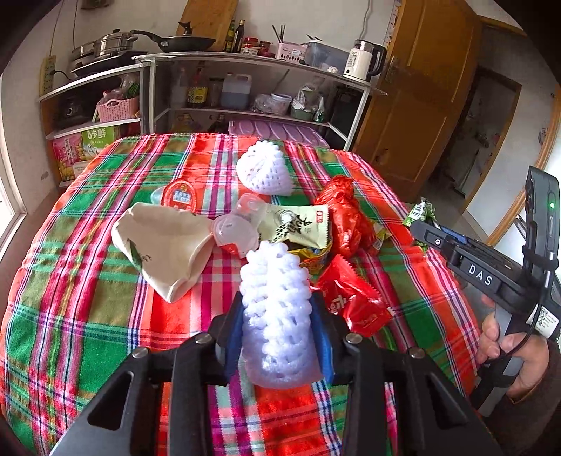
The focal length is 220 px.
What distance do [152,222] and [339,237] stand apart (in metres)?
0.174

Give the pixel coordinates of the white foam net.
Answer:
[275,309]

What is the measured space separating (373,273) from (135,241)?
235 millimetres

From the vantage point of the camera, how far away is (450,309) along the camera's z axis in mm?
201

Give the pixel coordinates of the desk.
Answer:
[87, 298]

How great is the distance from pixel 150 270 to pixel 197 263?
43 millimetres

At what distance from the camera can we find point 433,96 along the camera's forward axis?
0.864 meters

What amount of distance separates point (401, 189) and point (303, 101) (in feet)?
3.258

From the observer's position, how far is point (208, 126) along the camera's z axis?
113.2cm

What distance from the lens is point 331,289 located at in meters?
0.176

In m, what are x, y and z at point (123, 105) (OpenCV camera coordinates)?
(-0.670, -0.592, 0.621)

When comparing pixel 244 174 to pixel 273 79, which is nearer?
pixel 244 174

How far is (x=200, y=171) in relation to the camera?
286mm

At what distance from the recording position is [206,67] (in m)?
0.857

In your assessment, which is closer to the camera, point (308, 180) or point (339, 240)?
point (339, 240)

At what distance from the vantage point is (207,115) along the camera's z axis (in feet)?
3.527

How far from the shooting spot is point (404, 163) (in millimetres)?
1262

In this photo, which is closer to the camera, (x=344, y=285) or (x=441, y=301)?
(x=344, y=285)

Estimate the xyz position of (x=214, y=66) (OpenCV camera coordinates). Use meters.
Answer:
(-0.351, -0.971, 0.872)
